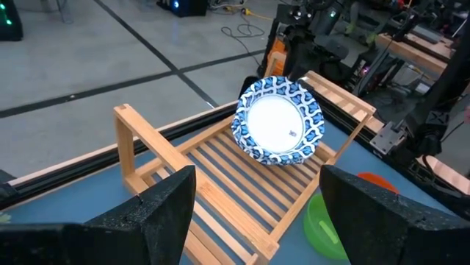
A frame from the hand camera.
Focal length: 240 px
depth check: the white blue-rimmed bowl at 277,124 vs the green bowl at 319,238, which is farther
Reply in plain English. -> Of the white blue-rimmed bowl at 277,124 and the green bowl at 319,238, the one with the larger depth is the white blue-rimmed bowl.
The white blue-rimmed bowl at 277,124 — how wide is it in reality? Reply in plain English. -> In reality, the white blue-rimmed bowl at 277,124 is 180mm wide.
